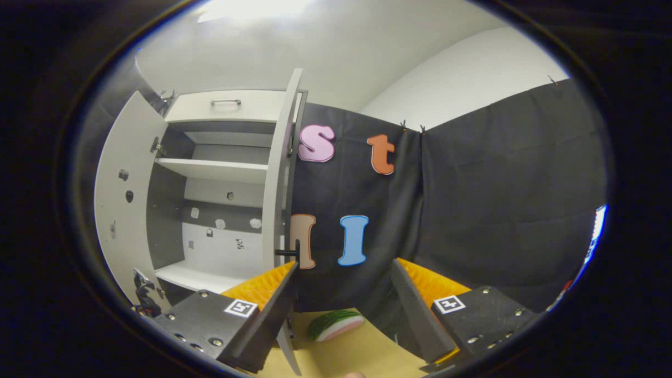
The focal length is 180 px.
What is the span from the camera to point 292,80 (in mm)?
263

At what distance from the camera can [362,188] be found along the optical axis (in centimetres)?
95.8

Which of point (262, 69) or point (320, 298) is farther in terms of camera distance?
point (262, 69)

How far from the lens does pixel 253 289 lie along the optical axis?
0.094 meters

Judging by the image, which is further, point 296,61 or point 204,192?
point 296,61

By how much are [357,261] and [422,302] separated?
0.913 meters

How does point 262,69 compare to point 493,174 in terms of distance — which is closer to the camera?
point 493,174

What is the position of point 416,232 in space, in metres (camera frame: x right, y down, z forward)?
(0.504, 0.309, 0.993)

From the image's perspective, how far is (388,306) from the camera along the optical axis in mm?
901

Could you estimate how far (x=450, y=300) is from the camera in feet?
0.206

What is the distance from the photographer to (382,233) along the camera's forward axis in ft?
3.153

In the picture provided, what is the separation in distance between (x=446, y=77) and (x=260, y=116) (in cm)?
148.4

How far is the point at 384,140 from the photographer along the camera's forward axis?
3.429 ft

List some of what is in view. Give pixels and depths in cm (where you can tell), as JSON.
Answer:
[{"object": "yellow table", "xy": [348, 356]}, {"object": "toy watermelon slice", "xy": [334, 323], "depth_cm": 57.3}]

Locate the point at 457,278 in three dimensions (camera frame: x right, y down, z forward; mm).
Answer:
(637, 541, 658)

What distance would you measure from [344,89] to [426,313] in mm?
2387

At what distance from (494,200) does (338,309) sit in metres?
1.081

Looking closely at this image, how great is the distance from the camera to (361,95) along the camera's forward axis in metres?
2.026
